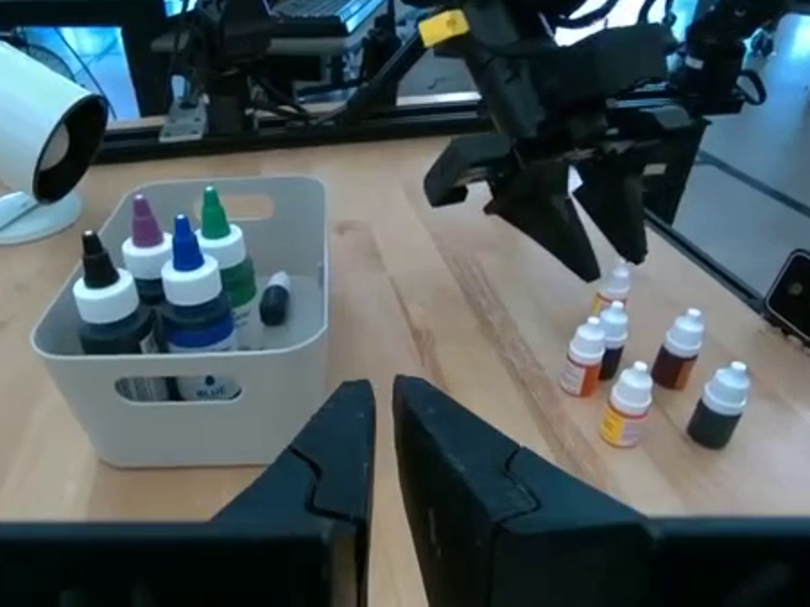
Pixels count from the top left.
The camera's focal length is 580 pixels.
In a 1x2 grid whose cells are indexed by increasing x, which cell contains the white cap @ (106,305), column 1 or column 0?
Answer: Column 0.
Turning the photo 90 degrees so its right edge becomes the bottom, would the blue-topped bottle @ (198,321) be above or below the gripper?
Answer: Above.
